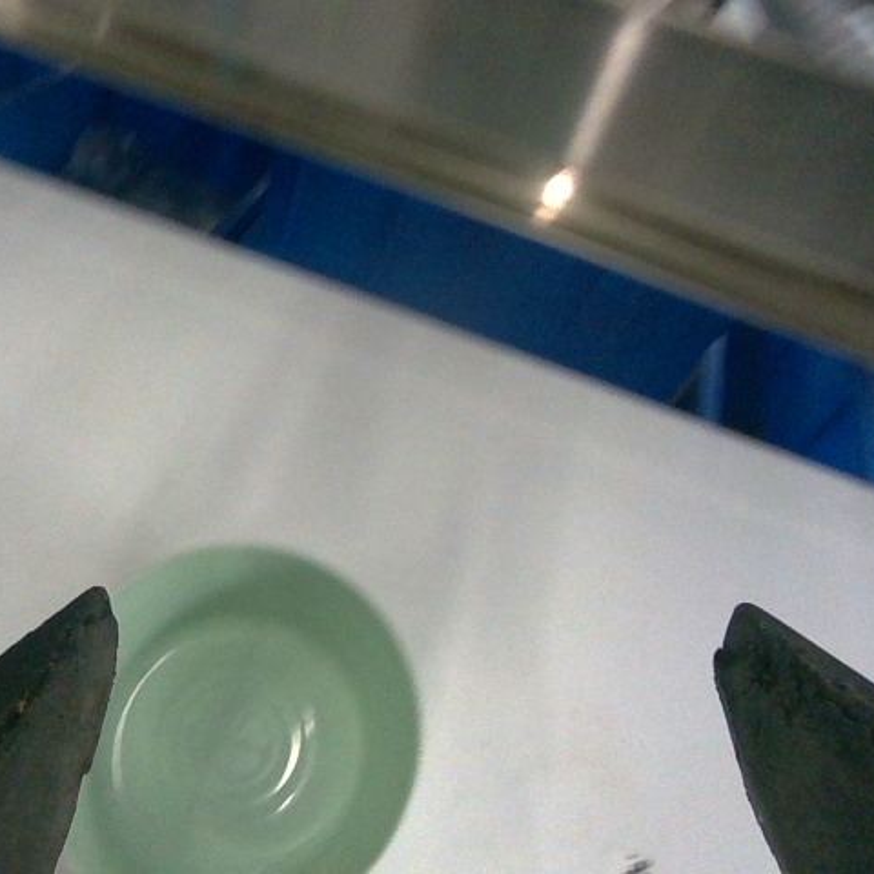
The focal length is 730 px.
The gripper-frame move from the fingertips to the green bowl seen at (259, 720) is 4.7 centimeters to the left, 16.0 centimeters down and 11.4 centimeters forward.
